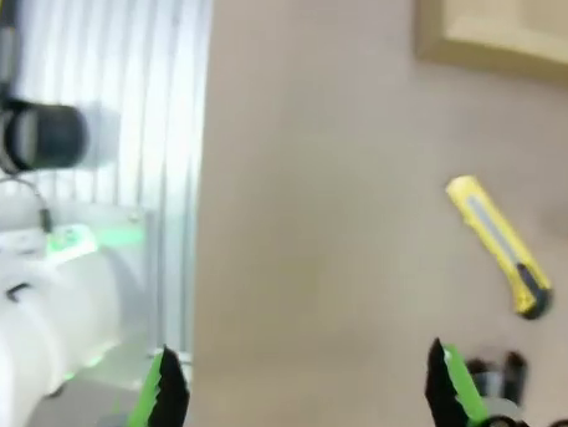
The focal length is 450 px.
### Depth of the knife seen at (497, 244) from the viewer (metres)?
0.346 metres

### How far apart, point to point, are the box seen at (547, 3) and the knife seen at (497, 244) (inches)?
8.5 inches

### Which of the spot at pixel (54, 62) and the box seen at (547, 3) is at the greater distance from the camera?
the spot at pixel (54, 62)

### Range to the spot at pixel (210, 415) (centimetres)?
39.6 centimetres

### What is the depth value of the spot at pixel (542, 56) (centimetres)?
24.4 centimetres

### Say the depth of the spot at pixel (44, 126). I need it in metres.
0.431 metres

